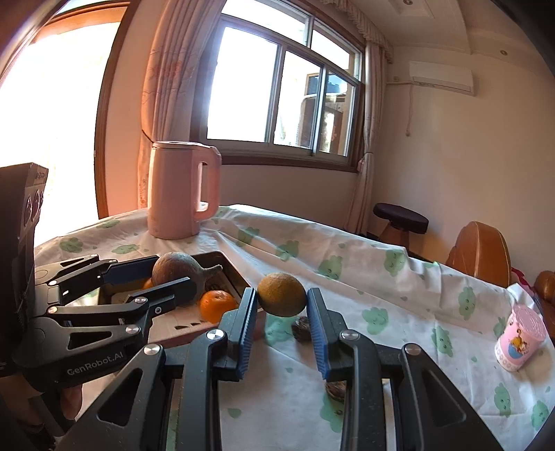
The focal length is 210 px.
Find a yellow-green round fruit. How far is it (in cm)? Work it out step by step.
Position in the image: (282, 300)
Opposite edges: (258, 295), (306, 295)
Size in pixels = 306 - 258 = 48 px
Physical size ~ 2.7 cm
Distance = focal length * physical size / size in pixels = 210 * 2.7 / 48 = 11.8 cm
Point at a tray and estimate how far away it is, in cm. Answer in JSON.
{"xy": [231, 269], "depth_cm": 30.9}
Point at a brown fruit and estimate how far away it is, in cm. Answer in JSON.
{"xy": [177, 271], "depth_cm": 14.3}
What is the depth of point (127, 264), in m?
0.142
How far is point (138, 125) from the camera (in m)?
0.774
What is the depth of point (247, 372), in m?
0.192
